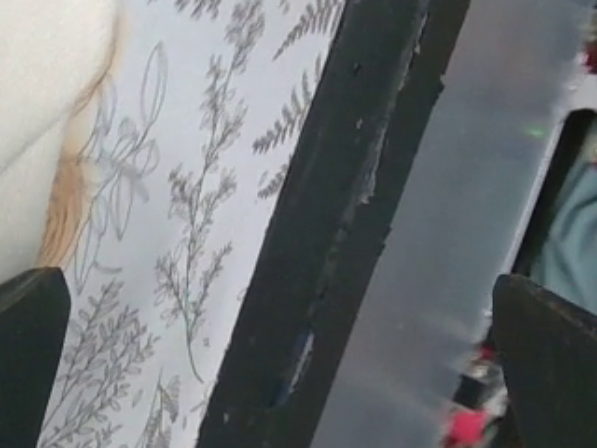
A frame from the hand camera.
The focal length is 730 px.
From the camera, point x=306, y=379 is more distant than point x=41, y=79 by 7.9 inches.
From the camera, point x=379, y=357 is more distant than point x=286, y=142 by 7.6 inches.
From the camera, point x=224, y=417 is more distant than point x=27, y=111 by 5.4 inches.
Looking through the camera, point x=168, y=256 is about 8.3 inches away.
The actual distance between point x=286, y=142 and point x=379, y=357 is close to 8.9 inches.
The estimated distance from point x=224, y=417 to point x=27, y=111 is 6.7 inches.
